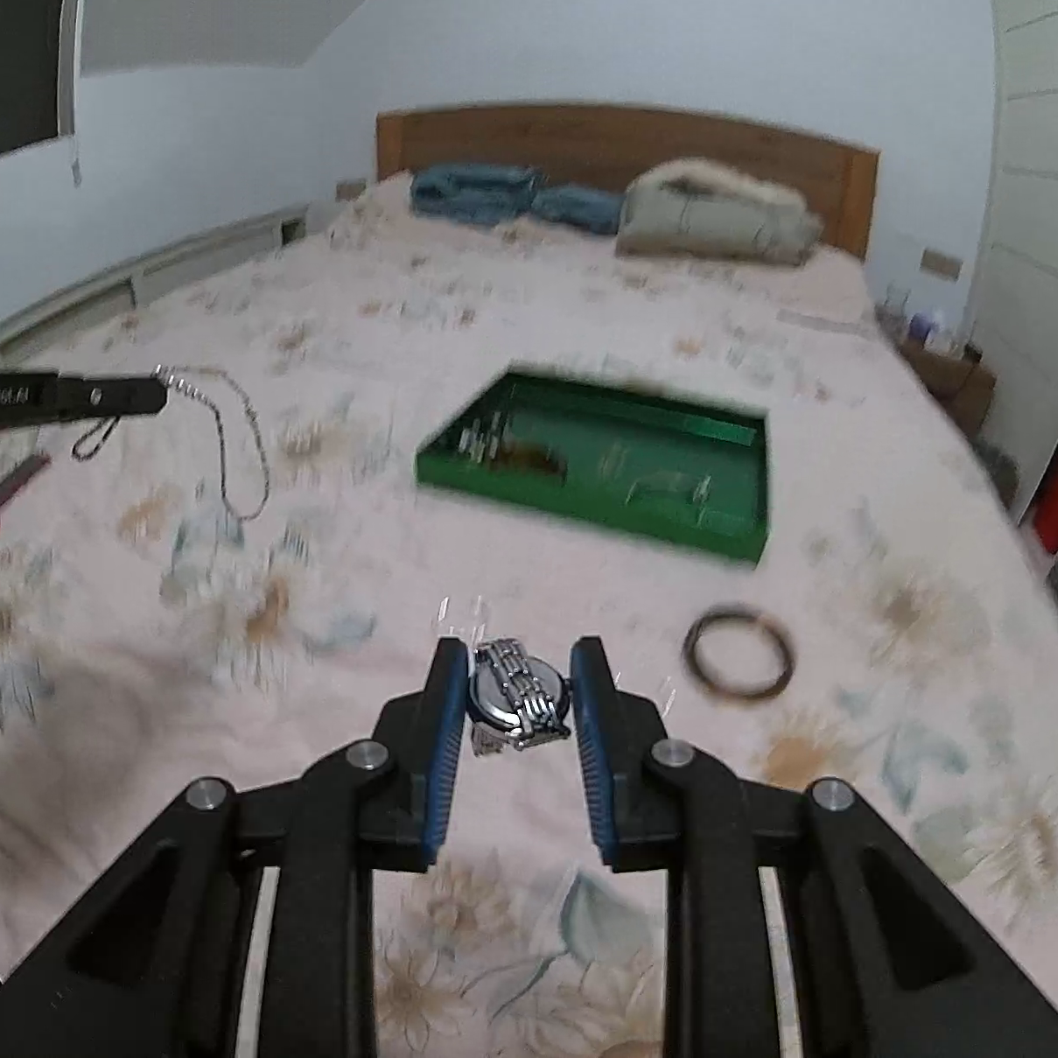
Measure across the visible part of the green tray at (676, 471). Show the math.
Real size ~ 30.7 cm
Edges: (454, 417), (767, 489)
Apparent size = sqrt((767 - 454)**2 + (489 - 417)**2) = 321 px
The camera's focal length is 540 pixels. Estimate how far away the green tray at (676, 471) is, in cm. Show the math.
Distance = focal length * real size / apparent size = 540 * 30.7 / 321 = 51.6 cm
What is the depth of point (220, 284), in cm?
113.9
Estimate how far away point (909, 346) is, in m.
1.240
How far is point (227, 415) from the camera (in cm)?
57.7
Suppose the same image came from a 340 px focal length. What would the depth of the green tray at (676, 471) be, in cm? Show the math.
Distance = focal length * real size / apparent size = 340 * 30.7 / 321 = 32.5 cm
